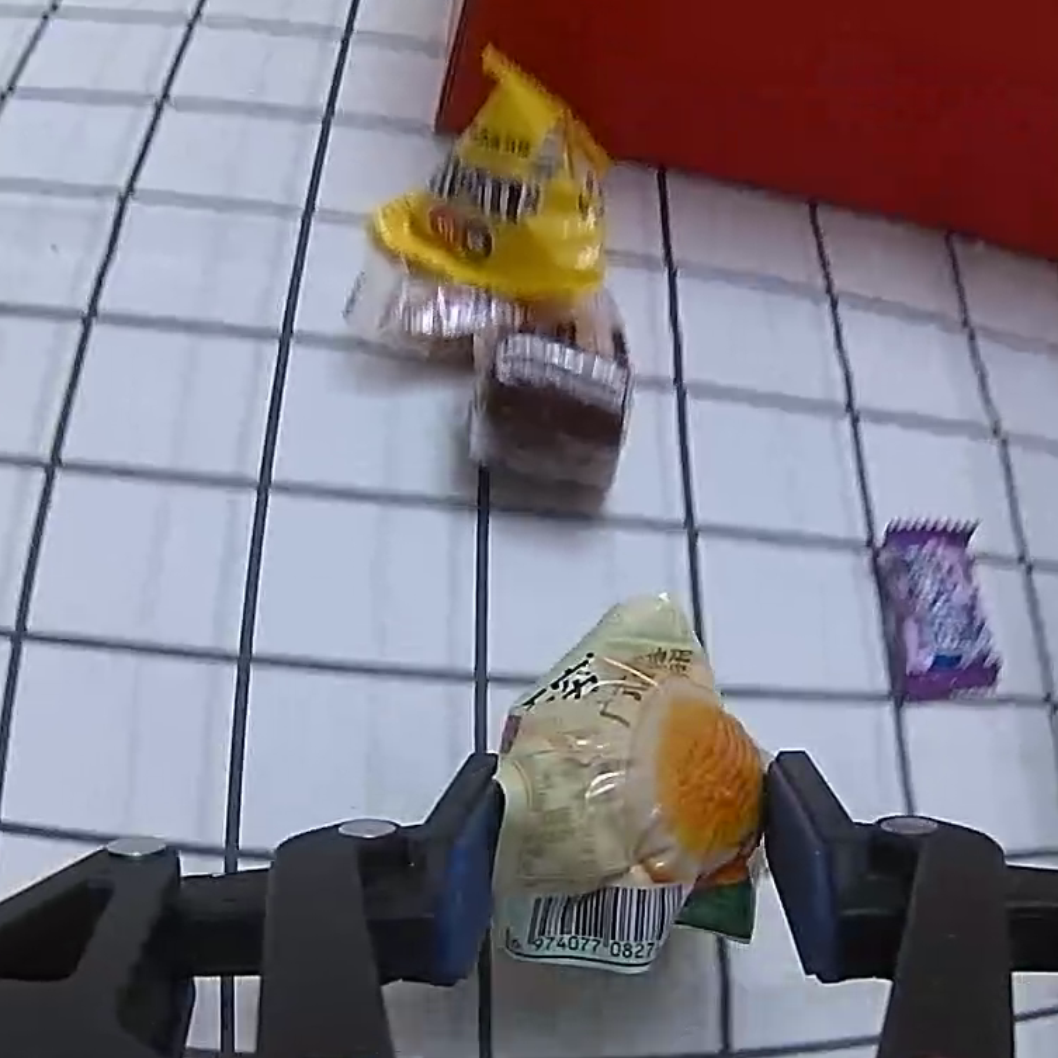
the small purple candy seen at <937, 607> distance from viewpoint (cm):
23.9
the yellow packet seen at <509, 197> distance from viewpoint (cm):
22.7
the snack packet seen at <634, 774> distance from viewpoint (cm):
13.6
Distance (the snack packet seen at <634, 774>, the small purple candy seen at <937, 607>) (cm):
12.5
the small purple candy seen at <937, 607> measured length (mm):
43
